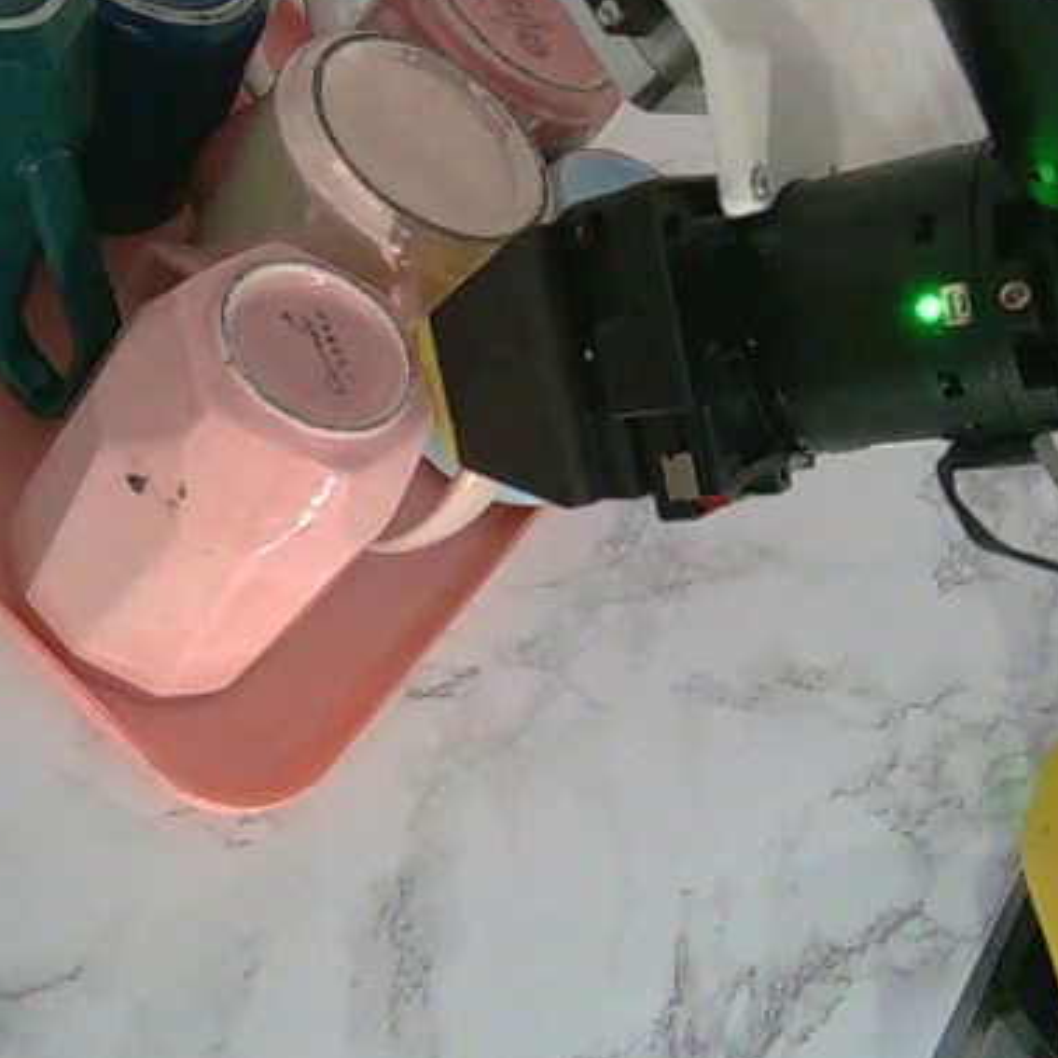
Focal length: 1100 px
pink mug visible? Answer: Yes
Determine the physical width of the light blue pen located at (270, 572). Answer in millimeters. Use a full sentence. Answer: I'd need a view that shows the light blue pen, and this one doesn't.
